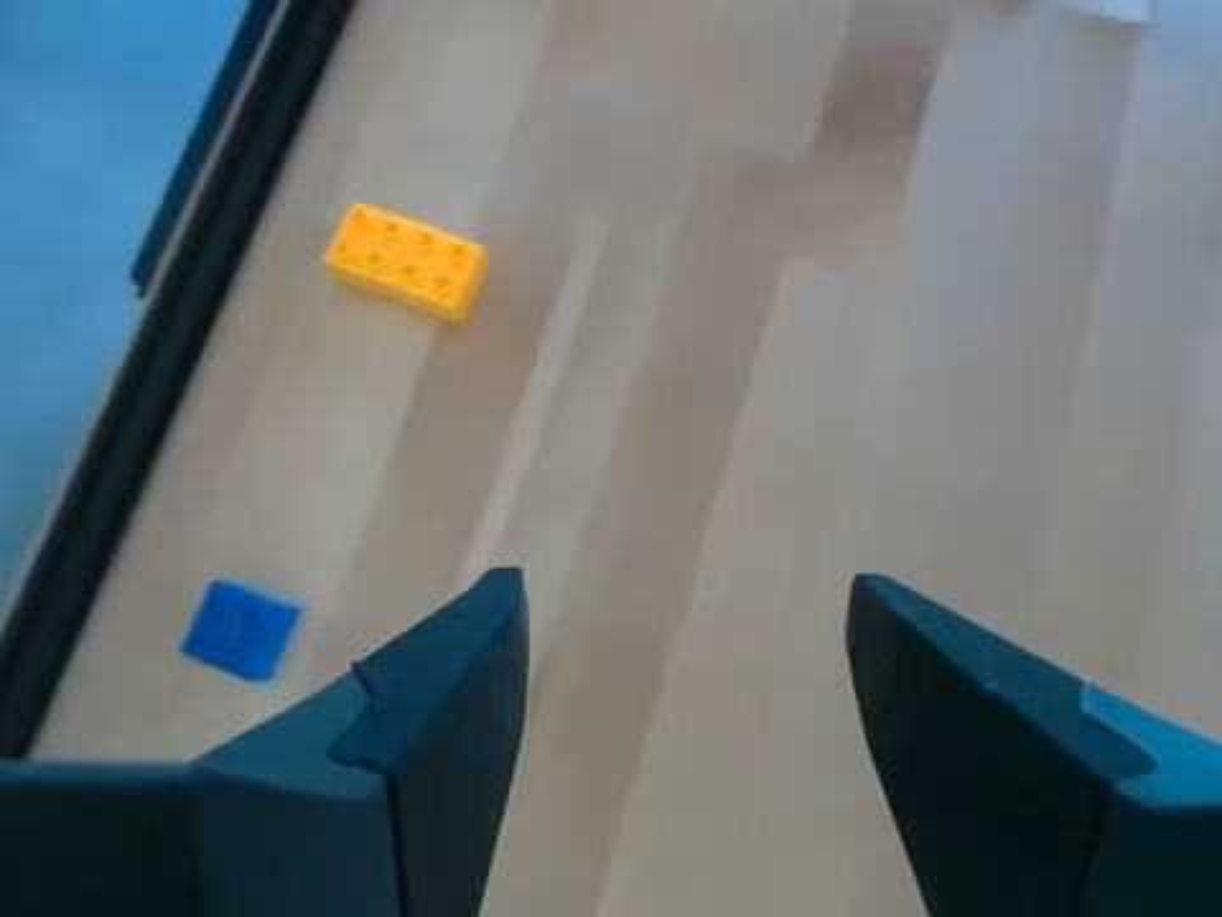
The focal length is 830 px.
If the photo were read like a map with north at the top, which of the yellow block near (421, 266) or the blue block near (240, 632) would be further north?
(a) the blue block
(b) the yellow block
b
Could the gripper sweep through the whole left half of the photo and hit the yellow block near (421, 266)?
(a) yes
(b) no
a
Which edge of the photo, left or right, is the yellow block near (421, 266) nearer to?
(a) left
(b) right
a
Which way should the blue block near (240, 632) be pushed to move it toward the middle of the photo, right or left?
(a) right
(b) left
a
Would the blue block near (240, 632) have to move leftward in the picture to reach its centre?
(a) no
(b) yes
a
